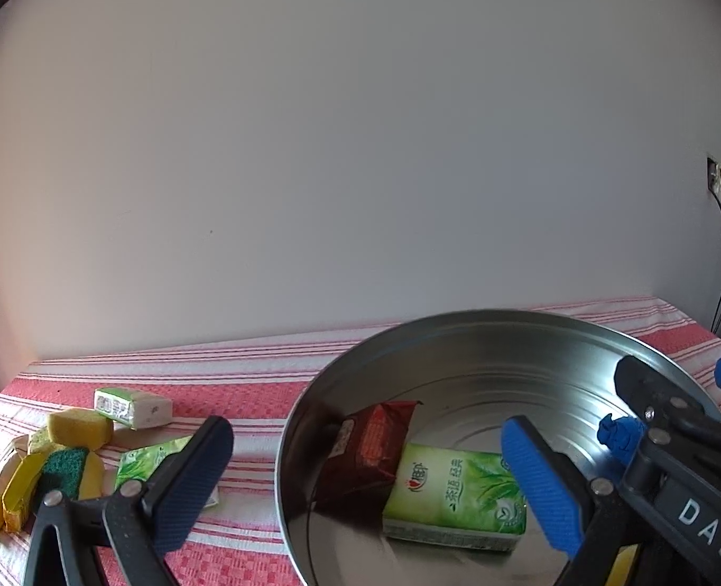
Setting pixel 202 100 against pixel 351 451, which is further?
pixel 202 100

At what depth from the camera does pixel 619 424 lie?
15.0 centimetres

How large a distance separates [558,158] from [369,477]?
41.0cm

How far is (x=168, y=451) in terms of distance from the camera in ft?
0.553

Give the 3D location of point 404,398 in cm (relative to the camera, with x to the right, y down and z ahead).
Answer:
(3.3, 7.9, 23.4)

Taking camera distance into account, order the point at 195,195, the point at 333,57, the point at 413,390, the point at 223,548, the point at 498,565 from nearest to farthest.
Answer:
the point at 498,565, the point at 223,548, the point at 413,390, the point at 333,57, the point at 195,195

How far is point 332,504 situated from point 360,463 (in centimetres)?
3.2

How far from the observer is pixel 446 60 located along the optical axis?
0.288m

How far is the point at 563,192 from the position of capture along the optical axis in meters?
0.349

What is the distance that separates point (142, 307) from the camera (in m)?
0.370

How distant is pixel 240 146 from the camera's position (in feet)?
1.028

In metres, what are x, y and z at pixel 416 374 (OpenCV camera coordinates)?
(0.043, 0.061, 0.238)

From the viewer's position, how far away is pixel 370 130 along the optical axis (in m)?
0.317

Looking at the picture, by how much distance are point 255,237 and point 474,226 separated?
253 mm

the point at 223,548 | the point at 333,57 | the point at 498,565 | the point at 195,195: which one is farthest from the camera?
the point at 195,195

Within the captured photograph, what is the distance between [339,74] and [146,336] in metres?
0.412

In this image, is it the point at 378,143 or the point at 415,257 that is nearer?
the point at 378,143

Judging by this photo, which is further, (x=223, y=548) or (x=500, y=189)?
(x=500, y=189)

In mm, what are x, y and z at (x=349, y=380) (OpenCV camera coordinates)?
(-7, 55, 201)

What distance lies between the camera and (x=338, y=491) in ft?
0.502

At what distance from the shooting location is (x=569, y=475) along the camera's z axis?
0.209 feet

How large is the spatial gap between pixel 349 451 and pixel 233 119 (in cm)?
33.8

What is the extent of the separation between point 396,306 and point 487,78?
303 mm
